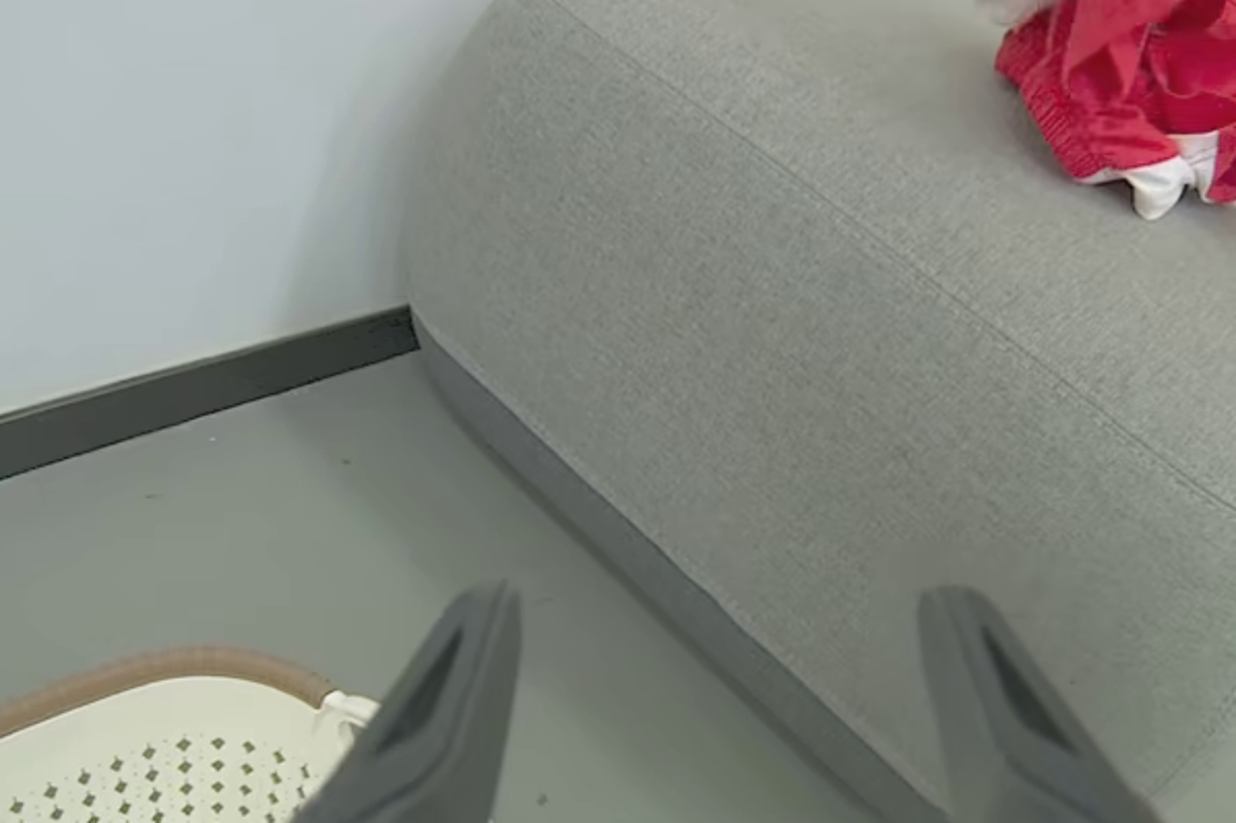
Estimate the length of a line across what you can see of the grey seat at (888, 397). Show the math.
Actual span ≈ 36.8 cm
Endpoints: (775, 717), (1001, 82)
Span in the image = sqrt((1001 - 775)^2 + (717 - 82)^2) = 674 px
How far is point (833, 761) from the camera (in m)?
0.59
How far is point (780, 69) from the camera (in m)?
0.49
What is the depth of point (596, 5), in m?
0.52
